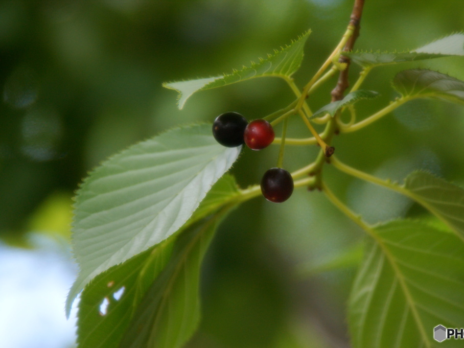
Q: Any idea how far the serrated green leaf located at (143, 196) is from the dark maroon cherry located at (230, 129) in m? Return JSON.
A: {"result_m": 0.033}
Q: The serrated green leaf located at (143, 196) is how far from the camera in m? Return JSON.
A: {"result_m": 0.159}
